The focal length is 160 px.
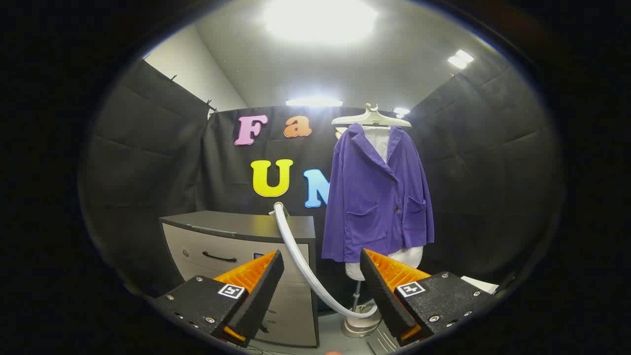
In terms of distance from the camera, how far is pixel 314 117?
129.4cm

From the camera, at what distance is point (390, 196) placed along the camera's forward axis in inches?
22.00

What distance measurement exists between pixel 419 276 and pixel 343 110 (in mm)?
1557

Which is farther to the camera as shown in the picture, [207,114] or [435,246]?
[207,114]

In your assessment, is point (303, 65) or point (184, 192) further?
point (303, 65)

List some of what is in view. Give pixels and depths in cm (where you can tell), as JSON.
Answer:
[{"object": "pale hanger", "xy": [370, 118]}, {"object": "white steamer hose", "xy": [300, 256]}, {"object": "grey drawer cabinet", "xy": [236, 246], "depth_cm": 30.9}, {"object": "purple jacket", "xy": [377, 196], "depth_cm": 56.9}]

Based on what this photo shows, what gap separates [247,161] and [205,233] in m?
0.92

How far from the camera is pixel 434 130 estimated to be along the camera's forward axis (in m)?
0.96

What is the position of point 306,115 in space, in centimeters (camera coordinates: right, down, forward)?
(-11.9, -69.1, 129.2)

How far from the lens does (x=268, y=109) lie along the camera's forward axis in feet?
4.11

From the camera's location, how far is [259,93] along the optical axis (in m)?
2.42

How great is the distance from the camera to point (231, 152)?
1.09 metres

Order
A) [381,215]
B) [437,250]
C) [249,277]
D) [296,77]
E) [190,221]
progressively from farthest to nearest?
[296,77]
[437,250]
[381,215]
[190,221]
[249,277]

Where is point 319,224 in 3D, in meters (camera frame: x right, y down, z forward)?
(-0.002, 0.299, 1.023)

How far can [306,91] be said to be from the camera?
8.566 feet

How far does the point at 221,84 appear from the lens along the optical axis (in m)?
1.55

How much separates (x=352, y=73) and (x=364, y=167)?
254.6 cm

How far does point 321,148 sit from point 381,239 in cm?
89.8
